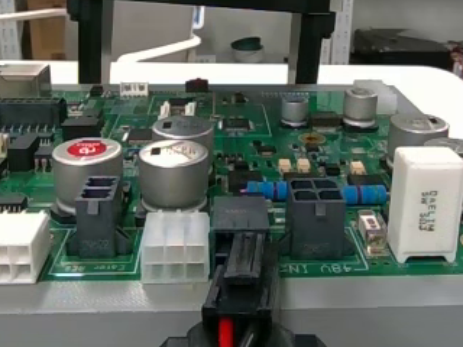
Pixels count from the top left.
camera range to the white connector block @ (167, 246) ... 12 cm
